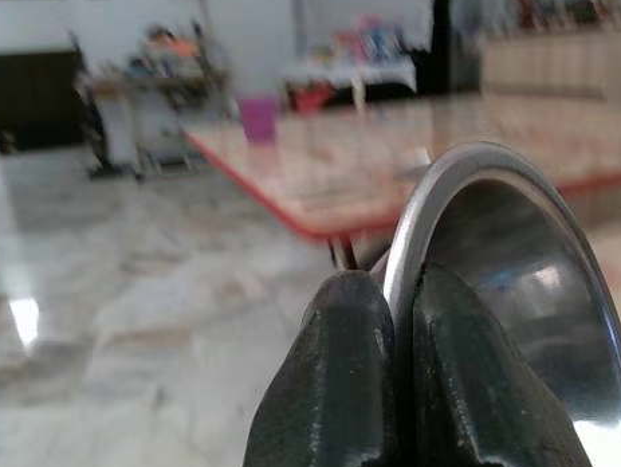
Operator: Is it pixel (545, 408) or pixel (614, 427) that's closer to the camera? Reply in plain English.
Robot: Pixel (545, 408) is in front.
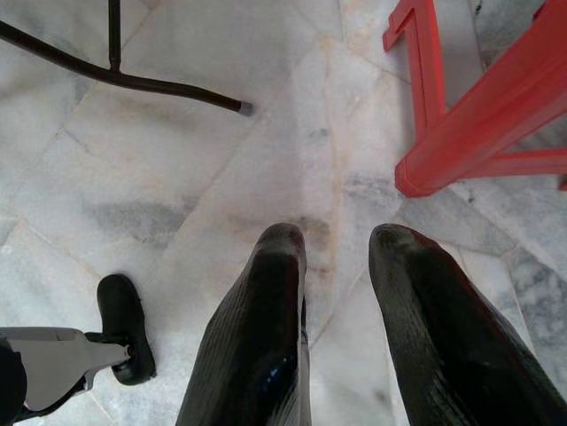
Operator: Is it pixel (503, 322) or pixel (80, 356) that's closer to the camera? Reply in plain English.
Robot: Pixel (503, 322) is in front.
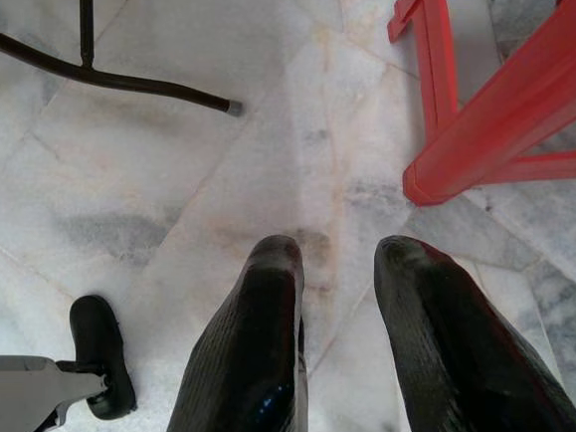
Operator: Is it pixel (563, 56) or pixel (288, 172) that's closer to the camera? Reply in plain English.
Robot: Pixel (563, 56) is in front.
